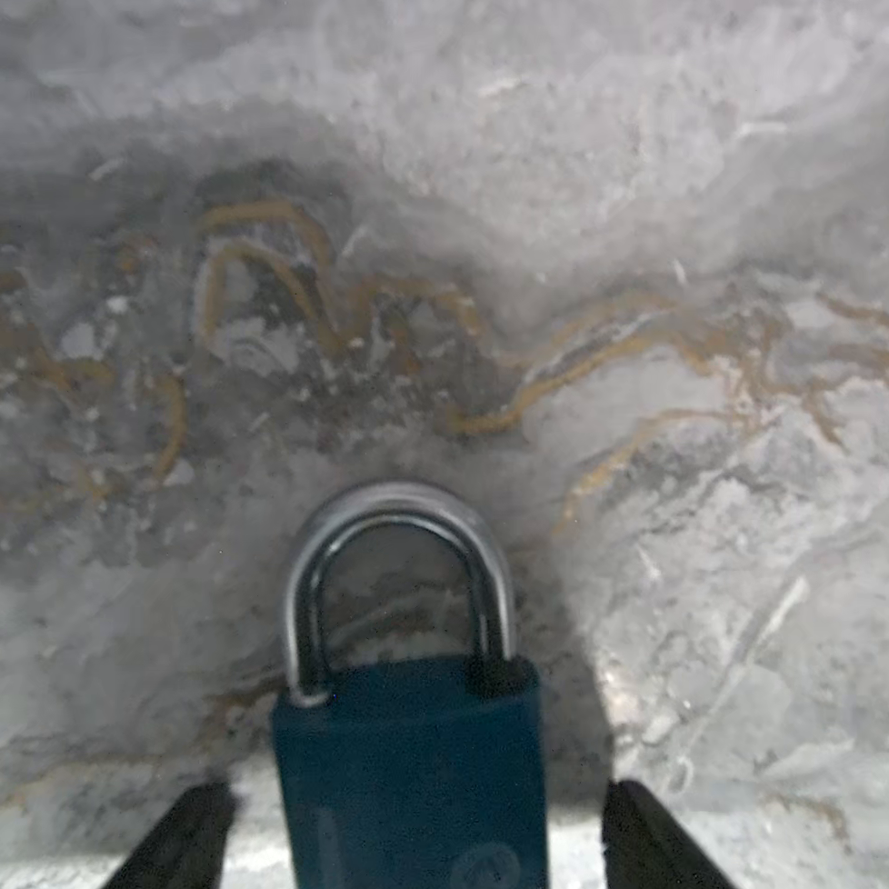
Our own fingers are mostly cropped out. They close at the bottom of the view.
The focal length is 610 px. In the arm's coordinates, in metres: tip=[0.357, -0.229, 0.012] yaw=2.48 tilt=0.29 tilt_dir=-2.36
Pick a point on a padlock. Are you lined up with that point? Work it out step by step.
Padlock: at (407, 742)
Where the gripper would land: (415, 830)
Offset right in the picture ≈ -0.002 m
Offset up in the picture ≈ 0.020 m
Picture right, in the arm's axes = (cos(yaw), sin(yaw)) = (cos(2.48), sin(2.48)) = (-0.789, 0.614)
Picture up, in the arm's axes = (-sin(yaw), cos(yaw)) = (-0.614, -0.789)
Move = offset right × picture right + offset up × picture up = -0.002 × (-0.789, 0.614) + 0.020 × (-0.614, -0.789) = (-0.011, -0.017) m
New position = tip + move = (0.357, -0.229) + (-0.011, -0.017) = (0.346, -0.246) m
Length of the move = √((-0.011)² + (-0.017)²) = 0.02025 m
Lined up (within 0.02 m)? 0.02025 ≥ 0.02, so no
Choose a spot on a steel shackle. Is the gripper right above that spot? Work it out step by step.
Steel shackle: at (407, 503)
Where the gripper would land: (415, 830)
Offset right in the picture ≈ 0.000 m
Offset up in the picture ≈ 0.048 m
Picture right, in the arm's axes = (cos(yaw), sin(yaw)) = (cos(2.48), sin(2.48)) = (-0.789, 0.614)
Picture up, in the arm's axes = (-sin(yaw), cos(yaw)) = (-0.614, -0.789)
Move = offset right × picture right + offset up × picture up = 0.000 × (-0.789, 0.614) + 0.048 × (-0.614, -0.789) = (-0.029, -0.038) m
New position = tip + move = (0.357, -0.229) + (-0.029, -0.038) = (0.328, -0.267) m
Length of the move = √((-0.029)² + (-0.038)²) = 0.048 m
Lined up (within 0.02 m)? 0.048 ≥ 0.02, so no
